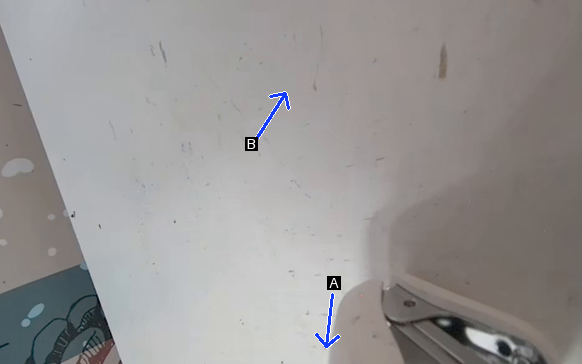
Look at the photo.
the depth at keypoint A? 0.184m
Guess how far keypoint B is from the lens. 0.164m
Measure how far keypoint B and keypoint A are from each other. 0.103m
